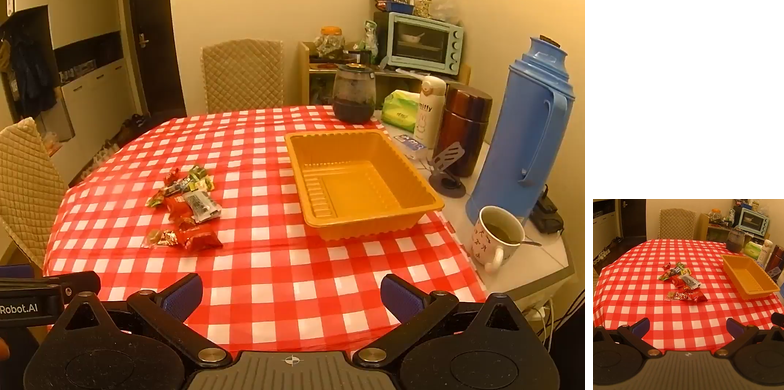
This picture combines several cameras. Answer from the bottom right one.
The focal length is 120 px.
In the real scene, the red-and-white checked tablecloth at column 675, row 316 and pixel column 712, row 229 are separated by 59 inches, point to point.
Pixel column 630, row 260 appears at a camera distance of 21 inches.
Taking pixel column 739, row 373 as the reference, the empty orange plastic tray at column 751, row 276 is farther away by 20 inches.
